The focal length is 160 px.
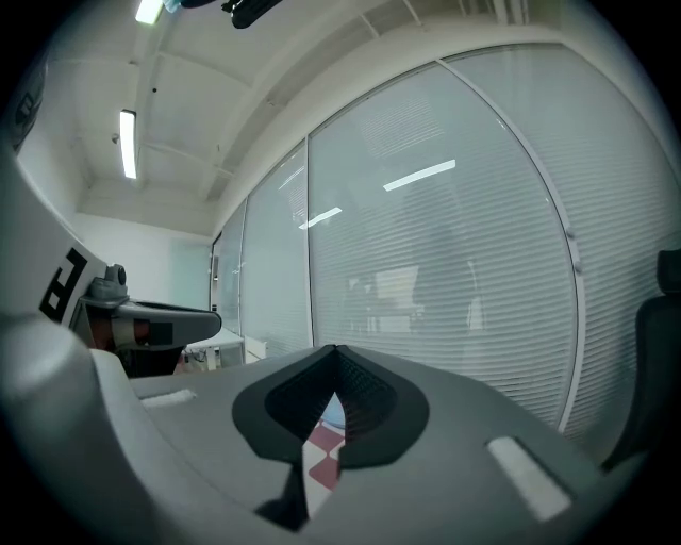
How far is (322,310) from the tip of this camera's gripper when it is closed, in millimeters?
688

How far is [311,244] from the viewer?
86.3 cm

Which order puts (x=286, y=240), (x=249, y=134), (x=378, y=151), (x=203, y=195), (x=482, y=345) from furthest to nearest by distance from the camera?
(x=203, y=195) > (x=249, y=134) > (x=286, y=240) > (x=378, y=151) > (x=482, y=345)

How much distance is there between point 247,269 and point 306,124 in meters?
1.380

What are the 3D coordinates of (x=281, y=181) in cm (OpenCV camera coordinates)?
(-47.6, -70.7, 116.8)

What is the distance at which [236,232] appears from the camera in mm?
1706

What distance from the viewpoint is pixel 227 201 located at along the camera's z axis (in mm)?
2269

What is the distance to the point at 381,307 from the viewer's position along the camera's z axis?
0.594 meters

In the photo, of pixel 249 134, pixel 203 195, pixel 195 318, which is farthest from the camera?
pixel 203 195

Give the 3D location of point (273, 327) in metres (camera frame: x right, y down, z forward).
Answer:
(-0.455, 0.400, 1.026)

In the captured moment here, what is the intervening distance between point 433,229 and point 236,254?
1.837m

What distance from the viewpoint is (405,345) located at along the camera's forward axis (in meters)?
0.520

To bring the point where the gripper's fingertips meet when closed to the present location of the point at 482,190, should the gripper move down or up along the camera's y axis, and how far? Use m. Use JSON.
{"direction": "up", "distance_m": 0.313}

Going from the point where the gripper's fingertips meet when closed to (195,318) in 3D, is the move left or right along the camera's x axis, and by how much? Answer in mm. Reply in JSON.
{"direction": "left", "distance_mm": 127}

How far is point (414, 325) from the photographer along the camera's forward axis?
51.1 cm

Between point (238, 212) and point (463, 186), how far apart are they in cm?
219.0

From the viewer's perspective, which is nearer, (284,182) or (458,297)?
(458,297)

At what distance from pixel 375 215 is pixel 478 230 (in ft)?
1.262

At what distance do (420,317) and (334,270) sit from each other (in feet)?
1.373

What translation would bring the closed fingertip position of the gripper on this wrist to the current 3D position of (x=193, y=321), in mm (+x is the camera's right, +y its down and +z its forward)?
(-128, -4, 7)

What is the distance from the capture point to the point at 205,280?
104.31 inches

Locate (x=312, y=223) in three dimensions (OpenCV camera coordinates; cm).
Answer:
(-15.7, -25.7, 87.5)

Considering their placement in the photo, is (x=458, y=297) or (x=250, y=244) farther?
(x=250, y=244)

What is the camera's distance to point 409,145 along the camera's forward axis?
0.559 meters

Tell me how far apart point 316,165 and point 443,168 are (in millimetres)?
742

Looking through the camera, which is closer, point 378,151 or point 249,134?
point 378,151

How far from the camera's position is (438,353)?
0.448 m
